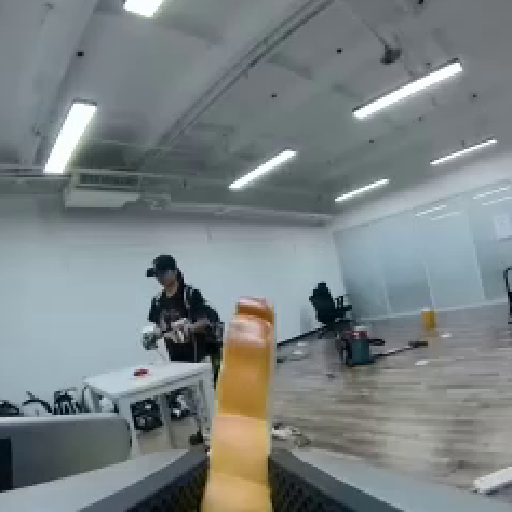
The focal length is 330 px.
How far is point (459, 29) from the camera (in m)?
2.88
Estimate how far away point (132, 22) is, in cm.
217.4
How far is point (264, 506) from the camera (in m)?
0.10
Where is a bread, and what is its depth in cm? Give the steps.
Pixel: (240, 418)
Opposite edges: (210, 445), (271, 445)
Apparent span = 271 - 210 = 61 px
Real span: about 2.1 cm
Distance = focal length * real span / apparent span = 330 * 2.1 / 61 = 11.4 cm
